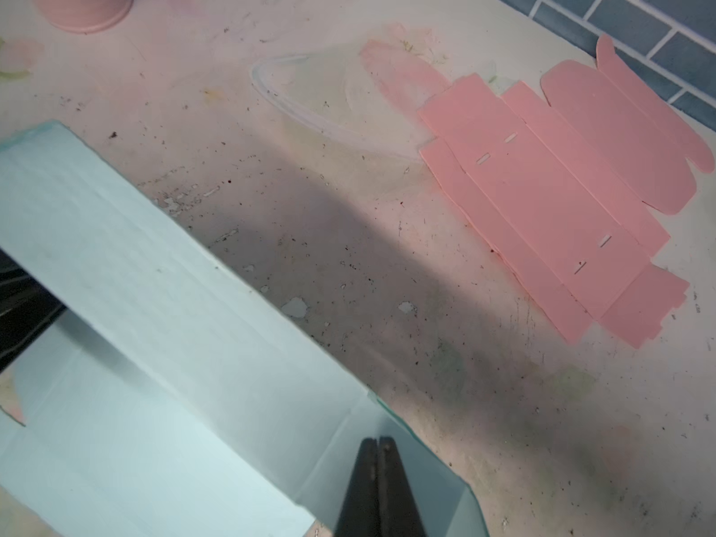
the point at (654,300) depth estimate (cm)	28.5
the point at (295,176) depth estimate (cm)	31.2
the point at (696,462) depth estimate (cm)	25.3
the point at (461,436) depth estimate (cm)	25.0
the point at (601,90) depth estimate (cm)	36.8
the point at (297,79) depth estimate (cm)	34.6
